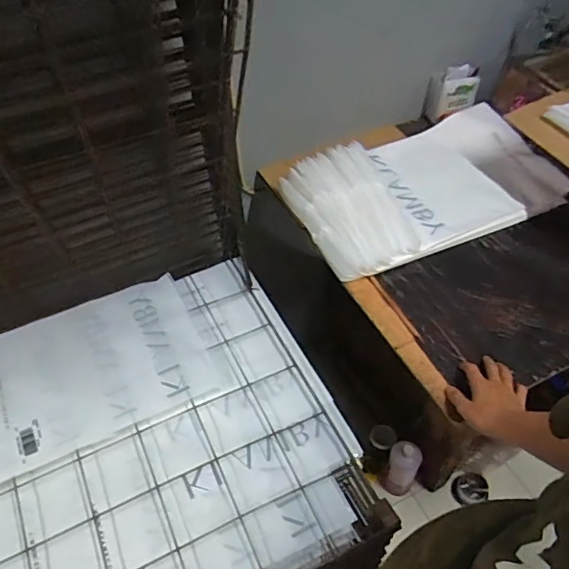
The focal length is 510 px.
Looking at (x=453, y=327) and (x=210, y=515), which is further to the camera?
(x=453, y=327)

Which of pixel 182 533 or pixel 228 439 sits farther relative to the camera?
pixel 228 439

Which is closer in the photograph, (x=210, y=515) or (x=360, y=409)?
(x=210, y=515)

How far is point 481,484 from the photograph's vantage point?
139.1 centimetres

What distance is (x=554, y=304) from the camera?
0.91m

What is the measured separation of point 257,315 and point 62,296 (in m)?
0.37

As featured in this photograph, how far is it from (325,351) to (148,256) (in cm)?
63.4

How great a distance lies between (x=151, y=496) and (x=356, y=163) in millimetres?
750

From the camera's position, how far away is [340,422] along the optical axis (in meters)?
0.84

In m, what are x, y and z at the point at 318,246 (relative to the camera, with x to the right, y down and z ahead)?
(0.066, -0.069, 0.969)

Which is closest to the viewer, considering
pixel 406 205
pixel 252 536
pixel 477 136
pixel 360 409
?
pixel 252 536

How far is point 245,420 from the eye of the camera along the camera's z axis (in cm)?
83.9

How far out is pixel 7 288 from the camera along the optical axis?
888 millimetres

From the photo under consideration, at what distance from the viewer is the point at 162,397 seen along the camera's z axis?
86.1cm

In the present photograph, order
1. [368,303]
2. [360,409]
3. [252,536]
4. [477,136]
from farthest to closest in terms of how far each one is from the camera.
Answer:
[360,409] > [477,136] > [368,303] > [252,536]

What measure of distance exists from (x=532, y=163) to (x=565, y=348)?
1.556 ft

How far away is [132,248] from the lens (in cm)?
98.4

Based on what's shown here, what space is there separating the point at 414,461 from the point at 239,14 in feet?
3.55

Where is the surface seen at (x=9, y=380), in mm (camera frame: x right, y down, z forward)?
(-476, 167, 869)

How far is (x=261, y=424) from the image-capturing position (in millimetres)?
827

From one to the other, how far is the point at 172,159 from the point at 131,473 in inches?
20.58

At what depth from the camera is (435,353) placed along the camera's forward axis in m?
0.83

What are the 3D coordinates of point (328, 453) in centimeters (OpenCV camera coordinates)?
(7.2, 27.6, 80.6)
